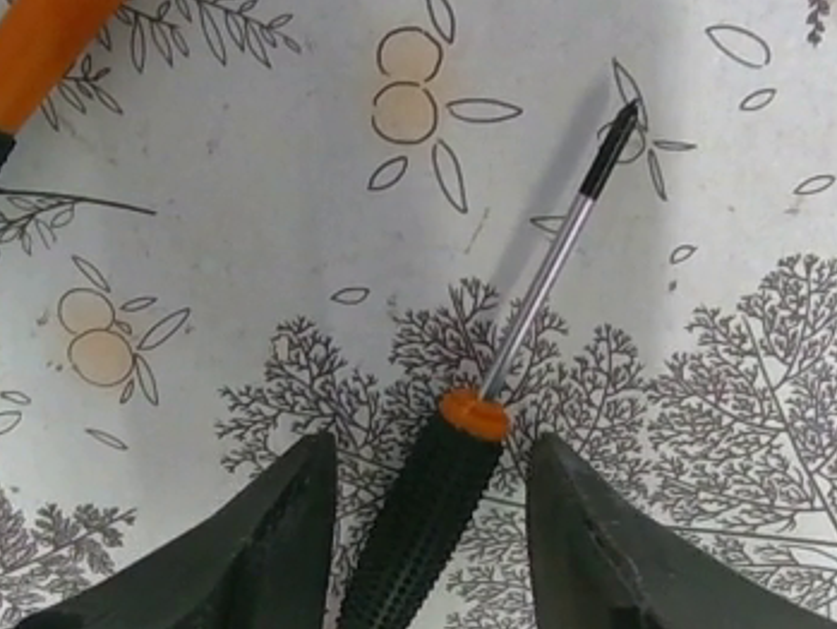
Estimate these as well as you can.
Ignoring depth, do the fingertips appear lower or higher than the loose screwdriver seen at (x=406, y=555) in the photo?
higher

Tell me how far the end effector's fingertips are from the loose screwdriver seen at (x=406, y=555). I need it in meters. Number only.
0.016

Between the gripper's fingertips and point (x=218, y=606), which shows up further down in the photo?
point (x=218, y=606)

